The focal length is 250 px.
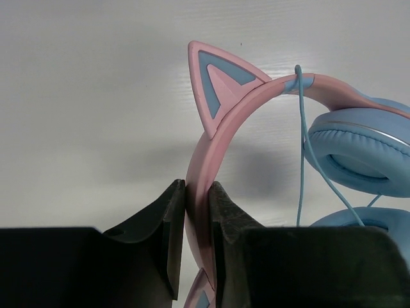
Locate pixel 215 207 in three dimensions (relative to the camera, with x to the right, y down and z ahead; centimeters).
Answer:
(0.3, 2.0, 9.9)

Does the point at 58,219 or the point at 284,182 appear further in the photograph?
the point at 284,182

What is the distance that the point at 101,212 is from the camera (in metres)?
0.285

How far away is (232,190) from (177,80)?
146mm

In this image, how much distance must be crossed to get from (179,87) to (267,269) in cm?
28.2

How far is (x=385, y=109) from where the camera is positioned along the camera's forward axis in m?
0.160

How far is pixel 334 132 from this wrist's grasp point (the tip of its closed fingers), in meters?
0.101

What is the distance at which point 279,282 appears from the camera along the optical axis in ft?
0.098

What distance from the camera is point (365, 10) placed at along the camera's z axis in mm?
323

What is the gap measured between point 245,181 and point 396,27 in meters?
0.289

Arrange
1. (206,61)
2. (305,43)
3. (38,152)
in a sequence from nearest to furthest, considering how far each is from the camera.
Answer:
1. (206,61)
2. (38,152)
3. (305,43)

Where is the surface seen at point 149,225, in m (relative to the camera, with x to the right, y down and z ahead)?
(-0.019, 0.022, 0.080)

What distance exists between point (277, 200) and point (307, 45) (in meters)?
0.200

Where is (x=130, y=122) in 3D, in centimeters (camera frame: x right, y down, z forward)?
(-8.7, -4.0, 28.6)

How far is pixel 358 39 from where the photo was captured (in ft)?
1.061

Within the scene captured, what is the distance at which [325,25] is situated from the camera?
31.6 centimetres

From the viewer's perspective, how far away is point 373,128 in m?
0.155

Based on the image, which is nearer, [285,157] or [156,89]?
[156,89]

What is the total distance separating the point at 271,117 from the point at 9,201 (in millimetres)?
313

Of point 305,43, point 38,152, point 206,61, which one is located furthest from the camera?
point 305,43

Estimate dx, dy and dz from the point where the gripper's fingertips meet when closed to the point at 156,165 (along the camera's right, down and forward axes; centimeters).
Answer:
(-5.2, -0.7, 14.2)

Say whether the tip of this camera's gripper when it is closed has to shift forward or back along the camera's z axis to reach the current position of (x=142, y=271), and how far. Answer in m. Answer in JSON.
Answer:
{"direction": "back", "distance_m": 0.095}

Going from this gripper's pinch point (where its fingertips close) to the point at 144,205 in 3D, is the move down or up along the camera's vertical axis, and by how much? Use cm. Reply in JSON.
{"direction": "down", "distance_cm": 4.0}

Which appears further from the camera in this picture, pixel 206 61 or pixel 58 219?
pixel 58 219

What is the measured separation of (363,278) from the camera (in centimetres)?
3.0

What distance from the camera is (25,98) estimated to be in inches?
10.59

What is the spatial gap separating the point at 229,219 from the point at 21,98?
29.0 cm
